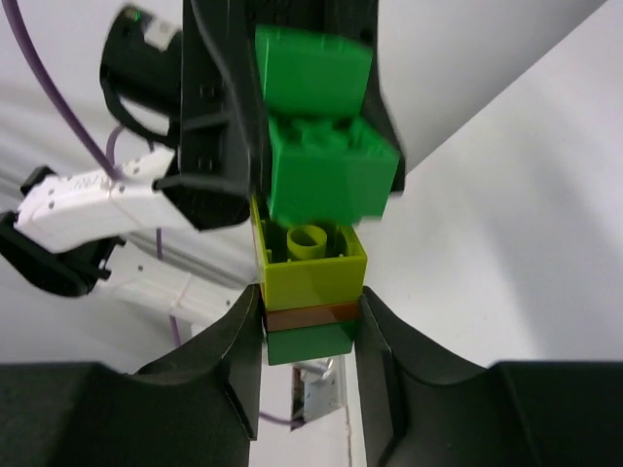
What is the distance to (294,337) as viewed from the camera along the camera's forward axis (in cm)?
13.3

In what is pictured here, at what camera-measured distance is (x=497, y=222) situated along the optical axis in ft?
1.53

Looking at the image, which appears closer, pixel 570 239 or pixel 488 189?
pixel 570 239

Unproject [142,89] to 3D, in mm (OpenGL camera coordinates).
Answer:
(-105, 89, -227)

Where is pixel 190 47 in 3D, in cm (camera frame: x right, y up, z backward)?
(-5.2, 7.7, -15.4)

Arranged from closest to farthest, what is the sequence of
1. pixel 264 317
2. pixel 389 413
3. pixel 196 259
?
1. pixel 389 413
2. pixel 264 317
3. pixel 196 259

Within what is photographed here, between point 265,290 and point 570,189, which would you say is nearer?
point 265,290

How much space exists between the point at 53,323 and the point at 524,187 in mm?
1356

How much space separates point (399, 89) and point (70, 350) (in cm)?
134.3

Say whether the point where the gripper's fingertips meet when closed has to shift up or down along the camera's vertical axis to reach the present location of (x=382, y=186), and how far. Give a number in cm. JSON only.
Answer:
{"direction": "up", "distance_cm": 3.5}

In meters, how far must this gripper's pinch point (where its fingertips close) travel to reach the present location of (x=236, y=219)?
0.18

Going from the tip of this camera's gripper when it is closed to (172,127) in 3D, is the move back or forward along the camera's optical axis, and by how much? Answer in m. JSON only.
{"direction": "forward", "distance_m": 0.110}

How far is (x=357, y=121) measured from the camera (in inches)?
4.69

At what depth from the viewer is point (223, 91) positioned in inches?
6.27

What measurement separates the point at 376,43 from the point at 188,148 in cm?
8.9

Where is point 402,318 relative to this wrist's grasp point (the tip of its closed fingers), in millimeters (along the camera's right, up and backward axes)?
(118, -89, -376)

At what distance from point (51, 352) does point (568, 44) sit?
1619 mm

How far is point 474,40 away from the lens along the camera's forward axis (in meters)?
0.60

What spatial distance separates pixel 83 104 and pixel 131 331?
806 mm

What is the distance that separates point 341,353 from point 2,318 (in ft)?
4.71

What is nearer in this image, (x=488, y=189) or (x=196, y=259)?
(x=488, y=189)

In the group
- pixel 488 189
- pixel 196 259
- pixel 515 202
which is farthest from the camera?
pixel 196 259

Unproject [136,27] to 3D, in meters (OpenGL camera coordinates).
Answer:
(-0.105, 0.122, -0.219)

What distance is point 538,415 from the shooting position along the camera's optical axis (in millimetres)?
33

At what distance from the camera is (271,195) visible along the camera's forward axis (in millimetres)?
99

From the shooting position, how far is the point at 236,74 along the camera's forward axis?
0.12 metres

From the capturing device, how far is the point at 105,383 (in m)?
0.04
